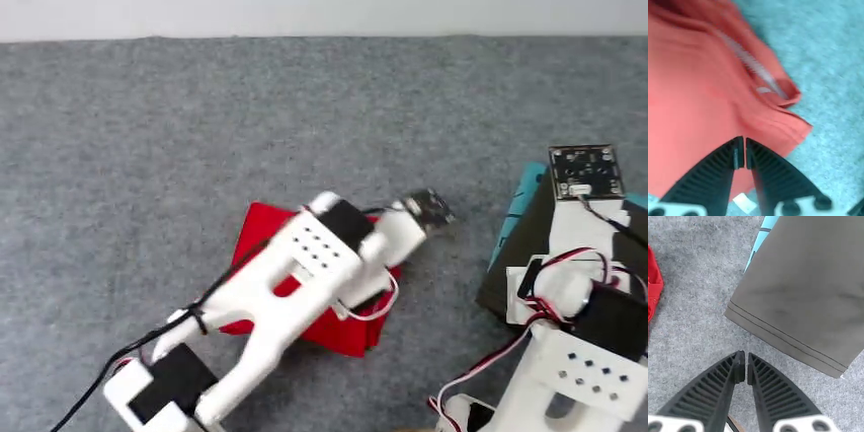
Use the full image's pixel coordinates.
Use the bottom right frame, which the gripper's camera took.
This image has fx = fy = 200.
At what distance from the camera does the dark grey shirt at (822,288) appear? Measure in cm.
The dark grey shirt at (822,288) sits about 22.1 cm away.

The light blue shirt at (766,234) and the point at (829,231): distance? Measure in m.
I get 0.068 m.

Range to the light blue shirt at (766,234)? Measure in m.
Estimated at 0.228 m.

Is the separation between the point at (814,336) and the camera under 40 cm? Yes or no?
yes

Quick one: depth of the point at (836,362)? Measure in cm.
The point at (836,362) sits about 22.4 cm away.

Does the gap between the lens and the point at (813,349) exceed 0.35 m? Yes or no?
no

